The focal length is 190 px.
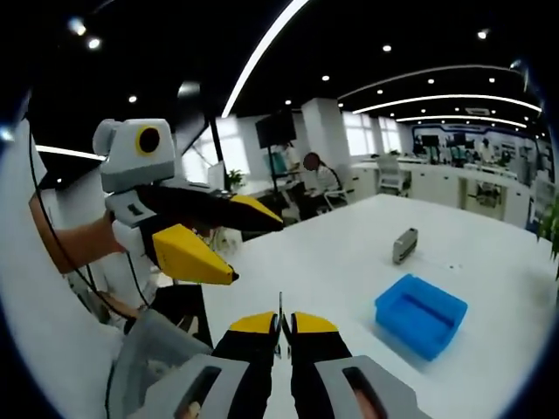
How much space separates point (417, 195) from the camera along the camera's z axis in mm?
2177

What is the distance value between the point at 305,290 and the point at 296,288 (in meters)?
0.025

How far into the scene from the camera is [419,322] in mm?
241

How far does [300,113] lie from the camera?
14.974 ft

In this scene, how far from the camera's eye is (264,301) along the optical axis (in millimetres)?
420

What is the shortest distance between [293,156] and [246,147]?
91.71 inches

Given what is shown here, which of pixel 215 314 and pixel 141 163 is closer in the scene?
pixel 141 163

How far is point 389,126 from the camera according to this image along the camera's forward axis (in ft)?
16.363

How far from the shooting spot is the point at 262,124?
1862mm

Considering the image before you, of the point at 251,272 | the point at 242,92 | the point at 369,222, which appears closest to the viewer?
the point at 251,272

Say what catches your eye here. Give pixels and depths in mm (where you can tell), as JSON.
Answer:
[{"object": "blue container", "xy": [419, 315], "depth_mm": 256}, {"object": "tweezers", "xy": [279, 305]}, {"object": "white table", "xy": [349, 263], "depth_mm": 497}]

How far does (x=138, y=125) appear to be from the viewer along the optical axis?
0.332ft

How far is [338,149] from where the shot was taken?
4.087 meters

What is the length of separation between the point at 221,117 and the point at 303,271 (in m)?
4.689

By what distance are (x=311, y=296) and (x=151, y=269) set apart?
917 mm

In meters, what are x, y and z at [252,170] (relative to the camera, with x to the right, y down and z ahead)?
(-0.754, -1.367, 4.615)

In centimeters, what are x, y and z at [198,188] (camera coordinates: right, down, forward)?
(-7.8, -3.2, 15.9)

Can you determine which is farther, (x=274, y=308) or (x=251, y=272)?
(x=251, y=272)
